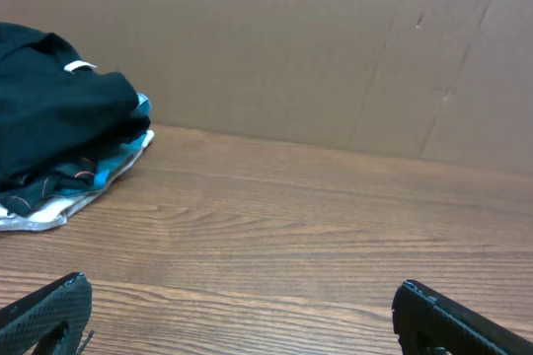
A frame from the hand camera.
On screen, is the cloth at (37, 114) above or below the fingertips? above
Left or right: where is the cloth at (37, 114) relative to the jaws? left
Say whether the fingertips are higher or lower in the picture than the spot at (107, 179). lower
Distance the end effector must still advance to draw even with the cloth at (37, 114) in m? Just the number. 0.231
